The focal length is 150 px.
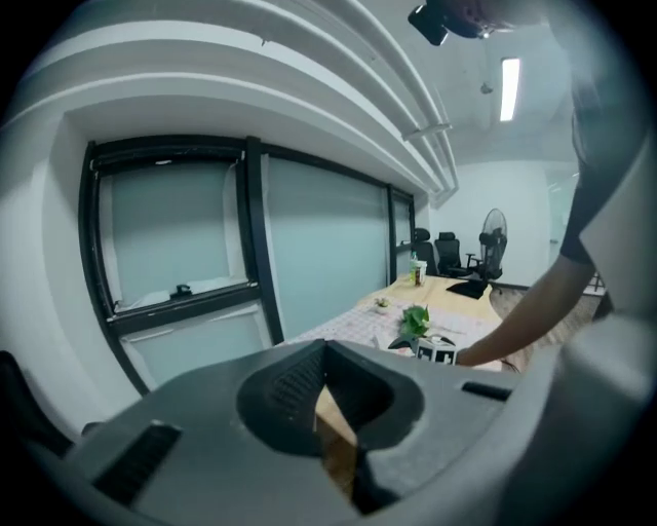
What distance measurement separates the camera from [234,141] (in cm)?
64.9

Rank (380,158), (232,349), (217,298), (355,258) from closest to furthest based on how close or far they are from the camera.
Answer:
(217,298) → (232,349) → (380,158) → (355,258)

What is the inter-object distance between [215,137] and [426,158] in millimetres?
2004

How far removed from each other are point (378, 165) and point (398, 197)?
1.026 meters

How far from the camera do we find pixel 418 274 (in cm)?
103.3

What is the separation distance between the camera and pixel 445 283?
1.061m

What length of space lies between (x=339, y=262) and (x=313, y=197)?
60.0 cm

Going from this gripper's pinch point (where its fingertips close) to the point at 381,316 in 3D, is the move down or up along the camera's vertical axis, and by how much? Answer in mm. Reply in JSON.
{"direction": "down", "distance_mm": 216}

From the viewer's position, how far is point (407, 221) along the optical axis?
8.044 ft

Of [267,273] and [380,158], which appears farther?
[380,158]

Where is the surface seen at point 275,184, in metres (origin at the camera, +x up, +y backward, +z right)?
(0.523, -0.927, -0.348)

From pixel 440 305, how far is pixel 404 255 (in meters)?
1.754

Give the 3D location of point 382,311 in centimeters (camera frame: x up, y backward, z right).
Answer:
(-25.1, -75.9, 28.0)

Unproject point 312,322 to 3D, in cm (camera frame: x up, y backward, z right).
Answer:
(-48.6, -123.1, -13.1)

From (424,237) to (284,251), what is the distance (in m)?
1.708

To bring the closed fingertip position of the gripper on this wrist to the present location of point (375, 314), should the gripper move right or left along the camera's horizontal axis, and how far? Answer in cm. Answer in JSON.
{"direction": "right", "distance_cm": 23.4}

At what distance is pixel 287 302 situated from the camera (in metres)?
1.067

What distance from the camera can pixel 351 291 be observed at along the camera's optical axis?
154.3 centimetres

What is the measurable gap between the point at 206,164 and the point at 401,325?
1283 millimetres

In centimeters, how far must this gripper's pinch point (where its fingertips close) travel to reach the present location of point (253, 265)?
82.3

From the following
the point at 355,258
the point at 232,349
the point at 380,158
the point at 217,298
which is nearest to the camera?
the point at 217,298

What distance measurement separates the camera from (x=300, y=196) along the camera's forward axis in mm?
1065

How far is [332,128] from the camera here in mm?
768

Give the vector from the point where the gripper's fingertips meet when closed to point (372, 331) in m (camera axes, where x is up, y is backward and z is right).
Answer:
(-0.242, -0.518, 0.182)

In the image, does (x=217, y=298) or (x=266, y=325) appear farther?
(x=266, y=325)

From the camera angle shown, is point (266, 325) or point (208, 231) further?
point (266, 325)

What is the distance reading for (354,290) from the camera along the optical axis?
157.8 cm
